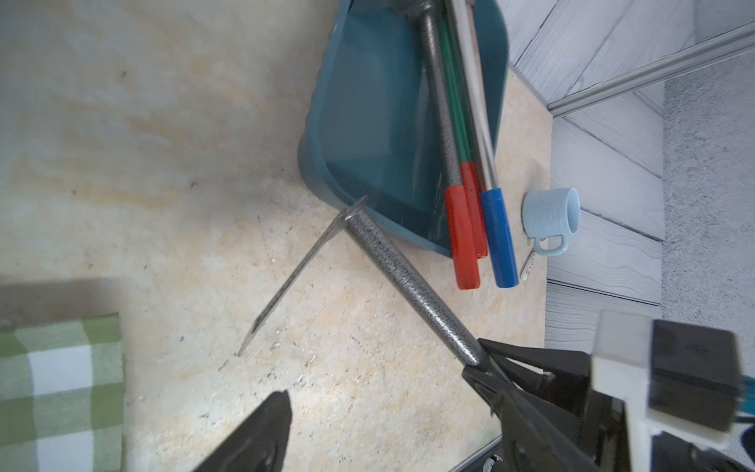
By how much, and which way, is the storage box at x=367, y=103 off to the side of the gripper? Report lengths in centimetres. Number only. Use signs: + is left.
2.3
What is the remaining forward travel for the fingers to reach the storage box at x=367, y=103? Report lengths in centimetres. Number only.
29.3
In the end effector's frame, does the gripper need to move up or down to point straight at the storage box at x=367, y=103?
up
